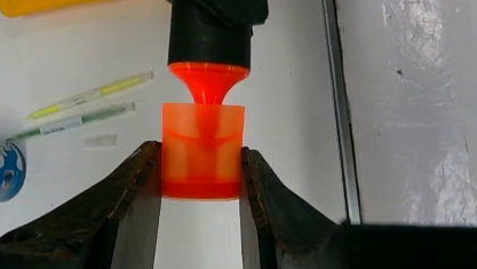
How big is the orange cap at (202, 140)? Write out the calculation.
Physical span ~ 2.9 cm
Edge pixels: (200, 199), (204, 105)
Span in pixels = sqrt((204 - 200)**2 + (199 - 105)**2) = 94 px
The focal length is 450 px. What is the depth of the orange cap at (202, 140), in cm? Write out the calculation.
Depth = focal length * physical span / span in pixels = 450 * 2.9 / 94 = 13.9 cm
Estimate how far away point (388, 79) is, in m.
0.374
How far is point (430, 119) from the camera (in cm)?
36.2
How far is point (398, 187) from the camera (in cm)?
36.1
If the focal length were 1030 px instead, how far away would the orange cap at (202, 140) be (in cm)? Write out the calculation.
Depth = focal length * physical span / span in pixels = 1030 * 2.9 / 94 = 31.8 cm
